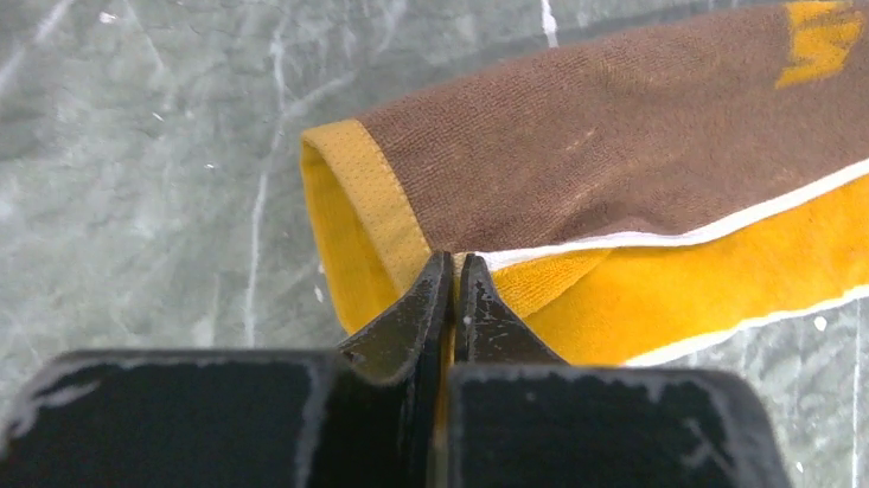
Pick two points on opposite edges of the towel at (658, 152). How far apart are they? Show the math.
Real size ≈ 13.5 cm
Opposite edges: (628, 30), (705, 343)
Size in the image = sqrt((705 - 628)^2 + (343 - 30)^2) = 322 px
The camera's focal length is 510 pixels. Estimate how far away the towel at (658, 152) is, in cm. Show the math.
Distance = focal length * real size / size in the image = 510 * 13.5 / 322 = 21.4 cm
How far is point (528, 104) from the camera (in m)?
0.184
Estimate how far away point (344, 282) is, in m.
0.167
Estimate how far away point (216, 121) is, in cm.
16.7
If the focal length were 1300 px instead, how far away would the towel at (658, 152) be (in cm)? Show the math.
Distance = focal length * real size / size in the image = 1300 * 13.5 / 322 = 54.5 cm
